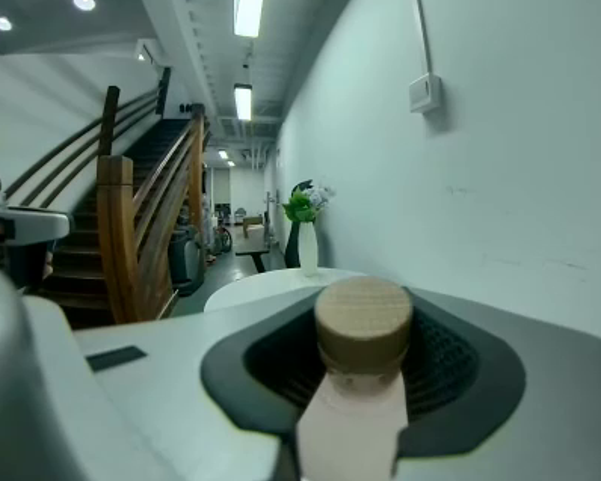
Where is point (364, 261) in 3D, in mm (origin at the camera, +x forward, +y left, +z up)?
(1028, -285, -103)

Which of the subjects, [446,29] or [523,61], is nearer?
[523,61]

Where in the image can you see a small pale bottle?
(351, 409)

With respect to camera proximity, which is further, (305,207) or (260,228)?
(260,228)

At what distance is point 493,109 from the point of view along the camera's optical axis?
29.1cm

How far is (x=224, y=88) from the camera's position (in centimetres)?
310.0

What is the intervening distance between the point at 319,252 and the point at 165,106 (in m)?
3.51

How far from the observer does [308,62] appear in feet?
5.72

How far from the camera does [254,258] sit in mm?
1905

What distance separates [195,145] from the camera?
130.33 inches

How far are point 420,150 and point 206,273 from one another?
12.004ft

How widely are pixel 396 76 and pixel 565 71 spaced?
54.8cm

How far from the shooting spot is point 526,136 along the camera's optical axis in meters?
0.24

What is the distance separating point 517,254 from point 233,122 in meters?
4.84

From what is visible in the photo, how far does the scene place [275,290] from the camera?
84.6 cm

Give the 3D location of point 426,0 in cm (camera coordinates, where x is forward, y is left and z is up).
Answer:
(35.2, -31.7, 68.7)

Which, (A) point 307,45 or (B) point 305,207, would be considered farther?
(A) point 307,45

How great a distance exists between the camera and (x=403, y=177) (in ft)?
2.11
